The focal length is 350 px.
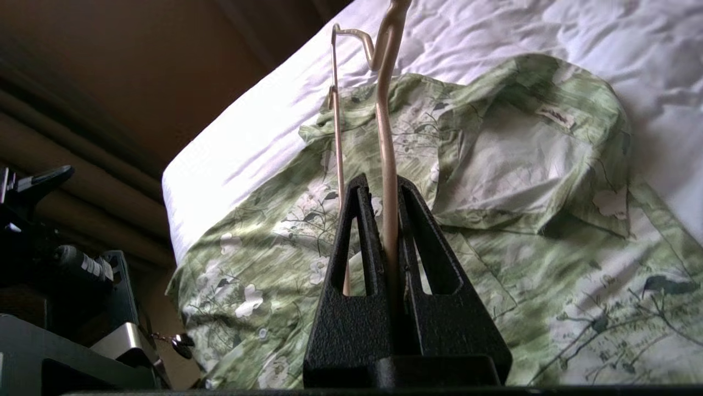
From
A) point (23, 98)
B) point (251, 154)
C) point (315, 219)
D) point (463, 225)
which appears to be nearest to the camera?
point (463, 225)

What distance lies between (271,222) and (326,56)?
0.410 metres

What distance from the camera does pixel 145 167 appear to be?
157.5 cm

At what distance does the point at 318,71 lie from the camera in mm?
759

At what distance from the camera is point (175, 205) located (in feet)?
2.399

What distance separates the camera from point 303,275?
49.0cm

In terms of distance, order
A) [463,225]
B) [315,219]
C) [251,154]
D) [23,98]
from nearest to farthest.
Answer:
[463,225] < [315,219] < [251,154] < [23,98]

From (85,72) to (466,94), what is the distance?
1485 millimetres

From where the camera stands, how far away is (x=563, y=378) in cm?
30.2

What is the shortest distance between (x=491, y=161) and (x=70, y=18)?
1527 mm

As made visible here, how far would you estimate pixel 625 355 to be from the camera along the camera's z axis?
0.289 m

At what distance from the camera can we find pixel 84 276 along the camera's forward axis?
632 mm

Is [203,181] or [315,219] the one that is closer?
[315,219]

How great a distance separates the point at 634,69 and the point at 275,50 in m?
1.455

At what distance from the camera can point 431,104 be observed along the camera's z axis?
55.0 cm

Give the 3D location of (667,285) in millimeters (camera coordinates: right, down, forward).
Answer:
(264, 72, 293)

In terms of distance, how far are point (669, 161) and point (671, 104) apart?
0.251ft

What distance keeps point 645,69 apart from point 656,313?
29.4 centimetres

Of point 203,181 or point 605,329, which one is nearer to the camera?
point 605,329

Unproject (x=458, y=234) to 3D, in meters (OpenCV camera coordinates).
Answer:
(0.124, 0.041, 0.417)

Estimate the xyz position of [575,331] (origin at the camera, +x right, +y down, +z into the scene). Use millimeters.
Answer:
(201, 119, 315)

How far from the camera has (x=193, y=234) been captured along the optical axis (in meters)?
0.644

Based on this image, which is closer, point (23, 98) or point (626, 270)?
point (626, 270)
